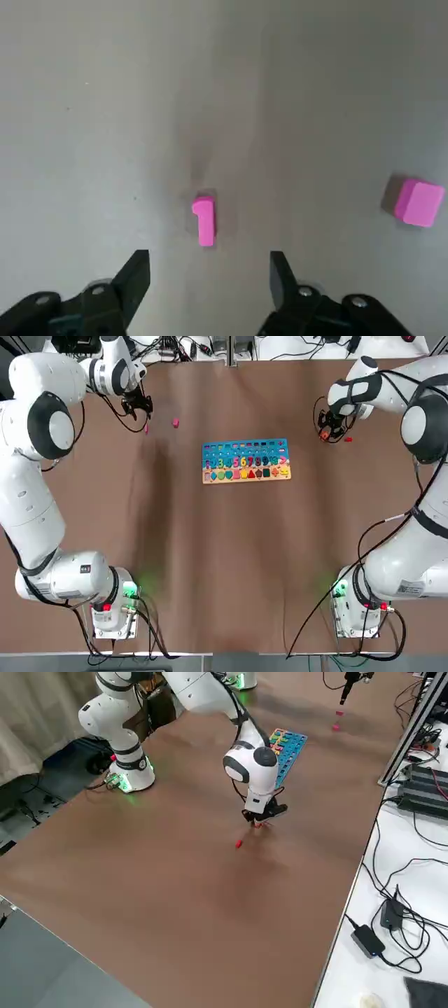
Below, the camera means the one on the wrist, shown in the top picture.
### Given the gripper's current pointing direction, how far ahead of the fingertips is the pink block at (417, 204) in cm? Just the number.
4.9

### Could you tell me how far to the left or right the pink block at (417, 204) is from the fingers in cm? Just the number. Positive means left.
-15.0

### From the end effector's own viewpoint, up or down to point at the pink block at (417, 204)?
up

